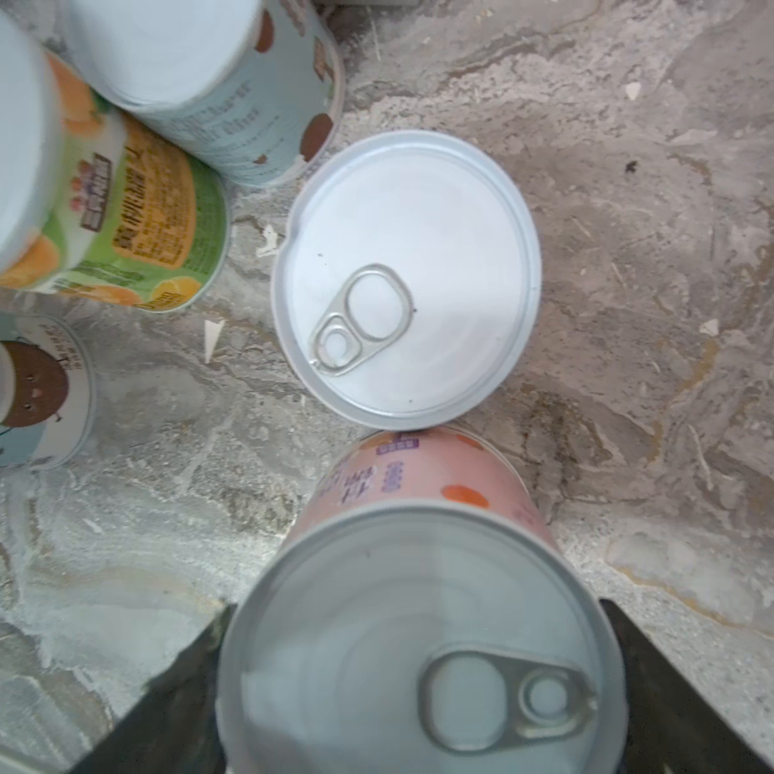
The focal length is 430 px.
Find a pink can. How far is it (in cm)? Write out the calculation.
Location: (426, 637)
Edge pixels: (244, 600), (595, 600)
Size in pixels = 595 - 244 = 351 px
Real size ~ 6.4 cm
Distance from the camera = focal length * real size / size in pixels = 430 * 6.4 / 351 = 7.8 cm
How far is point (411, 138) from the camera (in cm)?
11.4
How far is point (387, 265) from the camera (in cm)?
11.9
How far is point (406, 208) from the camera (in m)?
0.117
